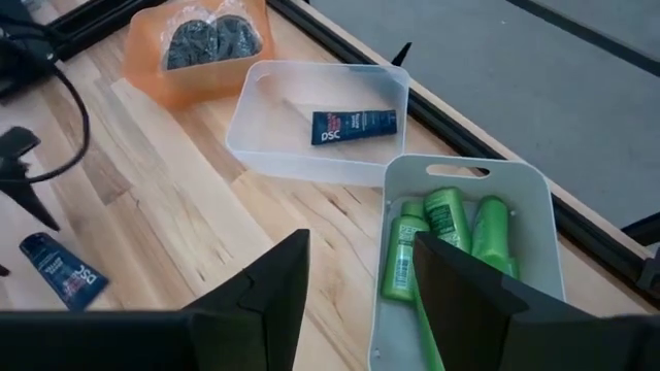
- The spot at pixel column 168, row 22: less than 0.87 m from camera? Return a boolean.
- True
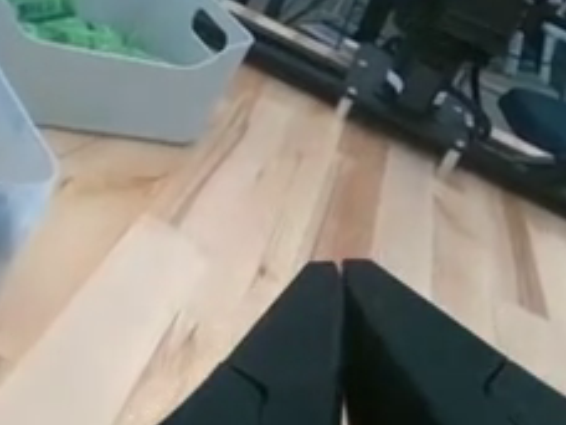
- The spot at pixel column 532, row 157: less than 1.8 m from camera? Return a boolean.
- True
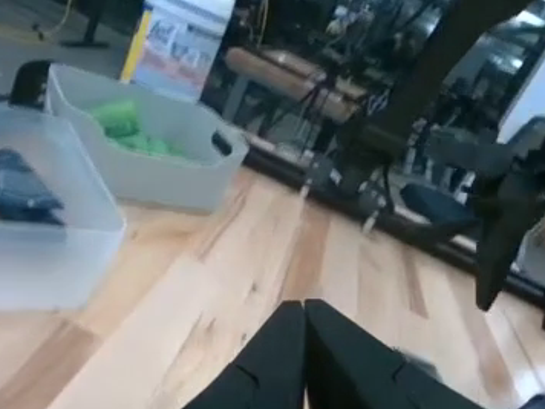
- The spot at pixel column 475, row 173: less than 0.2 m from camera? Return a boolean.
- False
